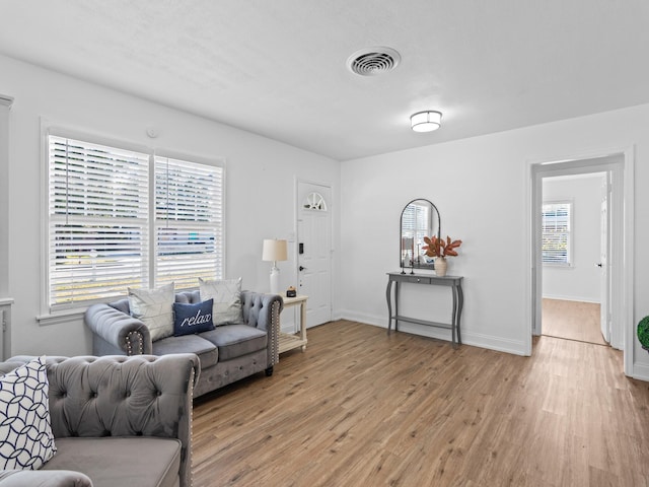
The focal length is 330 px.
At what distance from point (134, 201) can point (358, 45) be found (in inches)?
94.2

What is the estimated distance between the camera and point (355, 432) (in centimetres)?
236

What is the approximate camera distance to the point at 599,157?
11.7 ft

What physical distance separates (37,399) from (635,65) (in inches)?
165

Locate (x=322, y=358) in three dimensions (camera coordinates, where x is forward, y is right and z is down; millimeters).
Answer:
(3775, -17, 1307)

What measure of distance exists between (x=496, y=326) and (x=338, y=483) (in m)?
3.06

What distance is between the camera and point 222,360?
113 inches

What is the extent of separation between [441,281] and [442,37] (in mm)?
2906

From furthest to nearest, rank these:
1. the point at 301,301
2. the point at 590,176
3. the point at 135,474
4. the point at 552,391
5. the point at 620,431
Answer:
the point at 590,176 > the point at 301,301 > the point at 552,391 > the point at 620,431 > the point at 135,474

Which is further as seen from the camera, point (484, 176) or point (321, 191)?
point (321, 191)

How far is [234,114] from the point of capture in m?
3.54

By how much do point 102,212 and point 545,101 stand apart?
13.7 ft

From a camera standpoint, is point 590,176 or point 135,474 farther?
point 590,176

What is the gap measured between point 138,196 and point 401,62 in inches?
102

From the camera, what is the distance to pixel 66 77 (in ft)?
8.93

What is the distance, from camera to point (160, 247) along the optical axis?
333 centimetres

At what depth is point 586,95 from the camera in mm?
3033

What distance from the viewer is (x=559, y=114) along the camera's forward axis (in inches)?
137

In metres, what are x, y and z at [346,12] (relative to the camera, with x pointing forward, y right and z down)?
(1.92, 0.13, -1.34)

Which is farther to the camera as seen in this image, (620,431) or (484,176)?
(484,176)

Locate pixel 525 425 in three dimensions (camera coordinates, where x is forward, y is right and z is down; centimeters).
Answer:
(244, 148, 134)

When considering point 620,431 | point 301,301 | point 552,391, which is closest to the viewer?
point 620,431

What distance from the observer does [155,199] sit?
329 centimetres
